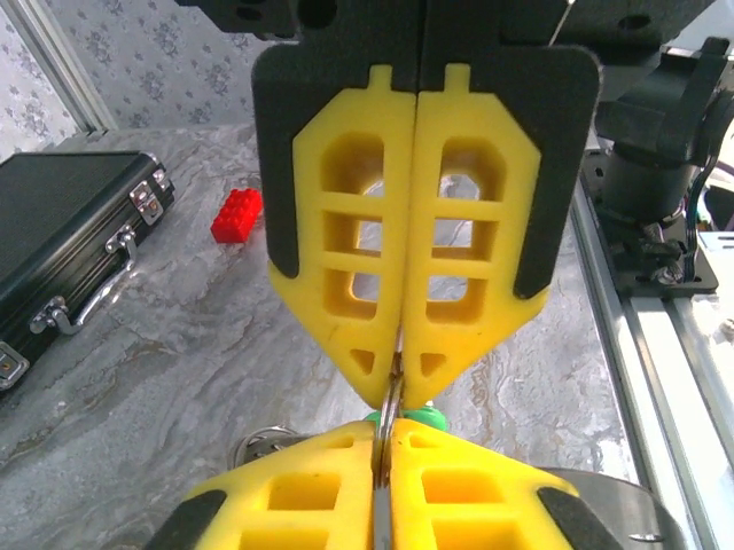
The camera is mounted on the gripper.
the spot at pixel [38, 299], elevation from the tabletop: 47 millimeters.
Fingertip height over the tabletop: 187 millimeters.
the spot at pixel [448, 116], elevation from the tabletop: 245 millimeters.
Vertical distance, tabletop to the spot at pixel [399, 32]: 256 millimeters.
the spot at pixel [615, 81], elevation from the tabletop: 227 millimeters.
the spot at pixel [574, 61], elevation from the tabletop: 250 millimeters.
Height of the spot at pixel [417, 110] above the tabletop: 246 millimeters.
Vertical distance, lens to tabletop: 277 millimeters.
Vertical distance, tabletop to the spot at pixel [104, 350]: 0 millimeters.
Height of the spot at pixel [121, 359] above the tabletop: 0 millimeters.
